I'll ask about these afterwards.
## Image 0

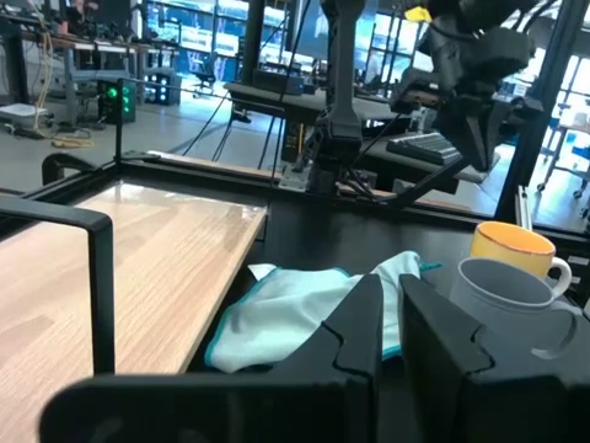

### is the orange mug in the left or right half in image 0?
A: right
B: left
A

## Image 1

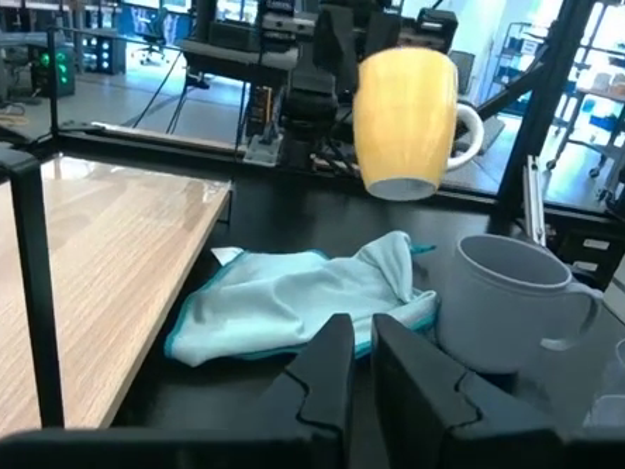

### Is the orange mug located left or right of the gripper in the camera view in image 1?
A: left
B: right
B

